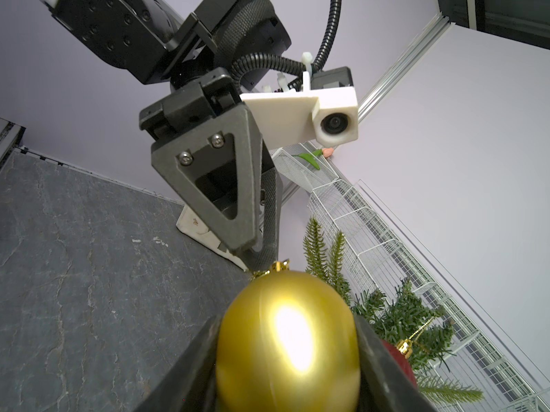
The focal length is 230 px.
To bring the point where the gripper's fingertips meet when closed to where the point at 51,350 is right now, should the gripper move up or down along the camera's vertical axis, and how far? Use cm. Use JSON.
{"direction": "down", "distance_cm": 13.5}

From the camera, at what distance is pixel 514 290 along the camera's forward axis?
1.458 feet

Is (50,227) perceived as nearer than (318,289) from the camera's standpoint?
No

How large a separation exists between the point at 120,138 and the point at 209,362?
67.3 centimetres

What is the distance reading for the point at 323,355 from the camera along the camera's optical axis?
0.068 metres

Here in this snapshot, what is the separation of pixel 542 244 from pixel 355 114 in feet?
1.912

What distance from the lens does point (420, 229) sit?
588mm

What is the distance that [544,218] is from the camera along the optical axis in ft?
1.453

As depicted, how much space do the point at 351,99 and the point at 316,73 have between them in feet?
0.108

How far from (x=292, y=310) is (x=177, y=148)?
0.089 m

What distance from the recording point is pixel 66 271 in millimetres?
406

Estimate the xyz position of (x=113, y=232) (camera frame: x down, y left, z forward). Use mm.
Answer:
(53, 346, 511)

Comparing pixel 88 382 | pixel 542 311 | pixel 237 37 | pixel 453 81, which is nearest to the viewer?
pixel 237 37

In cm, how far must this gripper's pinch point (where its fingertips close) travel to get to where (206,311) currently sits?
50.4

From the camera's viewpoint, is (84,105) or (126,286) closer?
(126,286)

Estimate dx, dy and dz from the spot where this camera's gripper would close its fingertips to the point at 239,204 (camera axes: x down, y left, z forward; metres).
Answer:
(-0.049, 0.019, 0.007)

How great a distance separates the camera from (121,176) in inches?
26.39

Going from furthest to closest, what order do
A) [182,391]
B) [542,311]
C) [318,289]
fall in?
[542,311]
[318,289]
[182,391]

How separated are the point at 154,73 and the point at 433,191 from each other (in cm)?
66.2

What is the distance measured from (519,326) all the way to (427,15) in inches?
32.53

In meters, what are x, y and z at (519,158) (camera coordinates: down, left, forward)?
(-0.099, -0.548, 0.495)

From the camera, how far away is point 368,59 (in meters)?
0.723

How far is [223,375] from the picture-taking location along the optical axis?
0.236 feet

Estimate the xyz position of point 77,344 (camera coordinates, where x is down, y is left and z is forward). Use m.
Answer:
(0.189, 0.288, 0.354)

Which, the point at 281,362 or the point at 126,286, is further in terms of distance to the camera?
the point at 126,286

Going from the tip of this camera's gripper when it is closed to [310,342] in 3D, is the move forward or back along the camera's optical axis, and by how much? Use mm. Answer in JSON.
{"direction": "back", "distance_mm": 27}

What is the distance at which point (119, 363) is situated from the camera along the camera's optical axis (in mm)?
372
